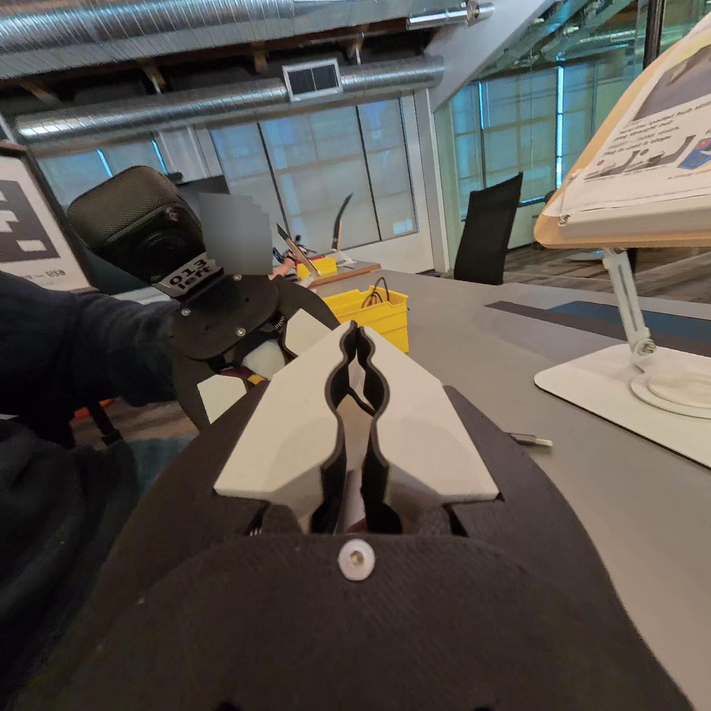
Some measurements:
In the comparison between the yellow bin at (369, 311) and the printed sheet at (635, 162), the closer to the camera is the printed sheet.
The spot at (544, 433) lies at roughly 0.28 m from the camera.
The range from the camera to the spot at (57, 577) is 0.22 m.
From where the picture was taken, the spot at (510, 93) is about 4.90 m away.
The distance from the camera to the spot at (53, 205) is 0.64 m.
Between the spot at (33, 134) and the spot at (250, 363), the one closer to the camera is the spot at (250, 363).
The distance from the camera to the spot at (56, 128) is 3.39 m.
As the crow flies, the yellow bin at (369, 311) to the spot at (33, 134) is 5.25 m.
